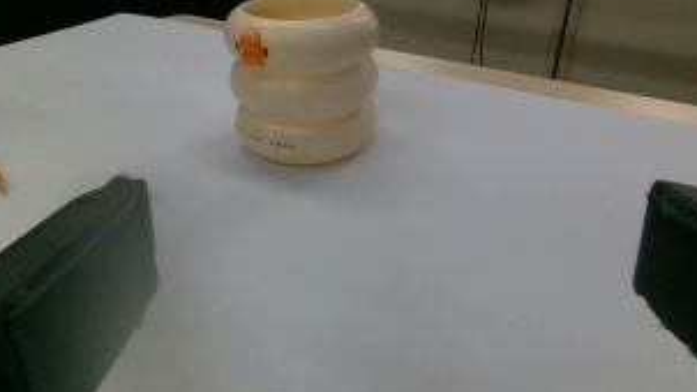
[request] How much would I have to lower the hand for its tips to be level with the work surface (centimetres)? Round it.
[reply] 11 cm
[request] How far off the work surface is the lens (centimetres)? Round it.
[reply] 18 cm
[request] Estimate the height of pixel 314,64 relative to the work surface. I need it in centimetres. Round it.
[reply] 7 cm
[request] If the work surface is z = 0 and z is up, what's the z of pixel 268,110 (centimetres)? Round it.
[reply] 4 cm
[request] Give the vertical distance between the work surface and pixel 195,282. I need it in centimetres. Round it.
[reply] 0 cm
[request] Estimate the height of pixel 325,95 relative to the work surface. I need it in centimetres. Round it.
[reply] 5 cm
